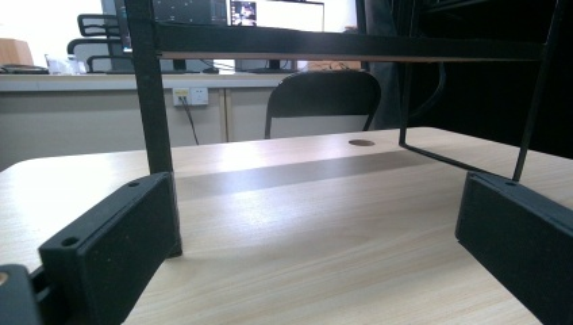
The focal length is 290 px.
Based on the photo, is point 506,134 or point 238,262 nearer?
point 238,262

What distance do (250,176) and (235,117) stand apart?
127.5 cm

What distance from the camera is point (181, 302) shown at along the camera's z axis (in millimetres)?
204

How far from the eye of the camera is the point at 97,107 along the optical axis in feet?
4.44

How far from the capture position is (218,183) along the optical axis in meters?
0.42

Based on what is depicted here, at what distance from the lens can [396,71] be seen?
1.54 metres

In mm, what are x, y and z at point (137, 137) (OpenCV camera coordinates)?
(-743, -127, 1460)

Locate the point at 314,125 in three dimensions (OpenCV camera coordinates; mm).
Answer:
(168, -228, 1790)

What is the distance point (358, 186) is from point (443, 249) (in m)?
0.16

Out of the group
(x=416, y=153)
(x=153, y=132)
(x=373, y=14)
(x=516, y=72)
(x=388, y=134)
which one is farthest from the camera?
(x=373, y=14)

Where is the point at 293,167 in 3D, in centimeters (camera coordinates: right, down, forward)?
(1.2, 0.7, 48.5)

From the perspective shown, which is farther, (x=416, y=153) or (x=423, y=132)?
(x=423, y=132)

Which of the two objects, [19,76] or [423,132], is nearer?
[423,132]

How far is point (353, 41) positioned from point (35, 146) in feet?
5.14

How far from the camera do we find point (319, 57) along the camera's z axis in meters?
0.26

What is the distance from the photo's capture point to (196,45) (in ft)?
0.72

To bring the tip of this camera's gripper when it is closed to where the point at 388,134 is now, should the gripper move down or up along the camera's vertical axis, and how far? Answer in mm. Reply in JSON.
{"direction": "up", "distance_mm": 77}

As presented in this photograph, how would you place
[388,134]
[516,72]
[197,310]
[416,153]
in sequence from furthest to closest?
[516,72], [388,134], [416,153], [197,310]

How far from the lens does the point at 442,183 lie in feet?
1.37

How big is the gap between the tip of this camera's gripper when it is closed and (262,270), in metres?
0.15

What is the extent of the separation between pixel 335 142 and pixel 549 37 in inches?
14.68

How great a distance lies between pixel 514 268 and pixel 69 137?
1.66 meters

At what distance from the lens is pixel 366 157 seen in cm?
53.6

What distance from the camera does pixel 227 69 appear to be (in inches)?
74.08

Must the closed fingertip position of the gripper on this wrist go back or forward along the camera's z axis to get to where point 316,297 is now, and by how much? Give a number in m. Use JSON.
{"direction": "forward", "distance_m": 0.096}

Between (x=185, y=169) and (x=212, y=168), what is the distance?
4.3 cm

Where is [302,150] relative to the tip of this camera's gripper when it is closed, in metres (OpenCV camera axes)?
(0.021, -0.031, 0.466)
